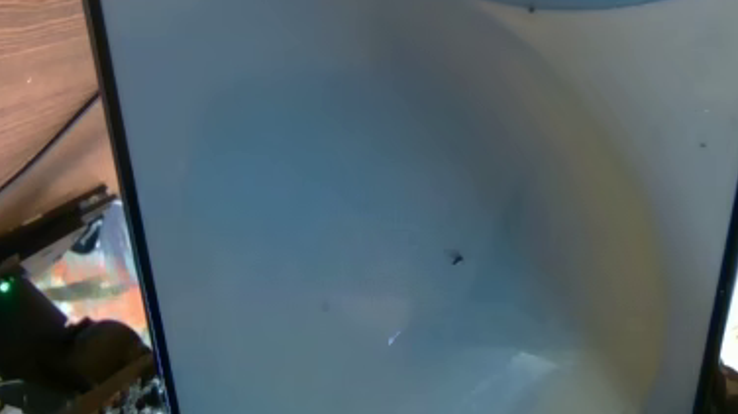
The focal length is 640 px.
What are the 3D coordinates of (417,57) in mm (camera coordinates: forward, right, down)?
(71, 6, -17)

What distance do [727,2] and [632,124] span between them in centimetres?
1.6

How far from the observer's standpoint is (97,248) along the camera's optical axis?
0.696m

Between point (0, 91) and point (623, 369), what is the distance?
0.370 m

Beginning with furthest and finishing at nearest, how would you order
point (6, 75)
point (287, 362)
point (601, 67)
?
point (6, 75) > point (287, 362) > point (601, 67)

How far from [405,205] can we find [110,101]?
37 mm

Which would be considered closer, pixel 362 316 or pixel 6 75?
pixel 362 316

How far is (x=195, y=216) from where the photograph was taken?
8.2cm

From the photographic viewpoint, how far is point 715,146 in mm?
69

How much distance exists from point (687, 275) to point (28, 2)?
320 millimetres

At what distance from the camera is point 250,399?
93mm

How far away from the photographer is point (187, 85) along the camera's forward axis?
7.6 cm

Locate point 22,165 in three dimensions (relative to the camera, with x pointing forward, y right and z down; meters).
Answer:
(0.472, -0.239, -0.030)

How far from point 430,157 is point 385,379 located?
0.033 metres

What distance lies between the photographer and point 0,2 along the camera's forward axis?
29.3cm

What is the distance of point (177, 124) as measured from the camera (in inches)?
3.06

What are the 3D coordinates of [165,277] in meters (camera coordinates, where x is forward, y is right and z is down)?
(0.086, -0.026, 0.009)

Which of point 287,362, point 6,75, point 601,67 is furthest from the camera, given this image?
point 6,75

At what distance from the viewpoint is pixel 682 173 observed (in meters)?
0.071

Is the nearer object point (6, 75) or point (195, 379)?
point (195, 379)

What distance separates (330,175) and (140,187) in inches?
0.92

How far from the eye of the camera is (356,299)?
85mm

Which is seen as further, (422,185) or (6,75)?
(6,75)
